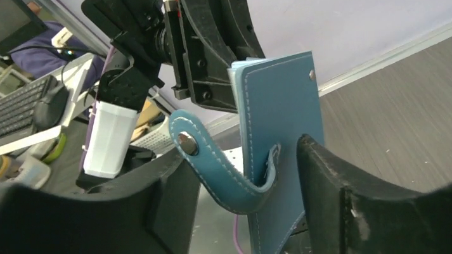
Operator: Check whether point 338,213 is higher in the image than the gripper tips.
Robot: No.
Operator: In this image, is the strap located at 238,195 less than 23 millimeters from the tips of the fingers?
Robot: No.
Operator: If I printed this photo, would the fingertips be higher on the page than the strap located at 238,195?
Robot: Yes.
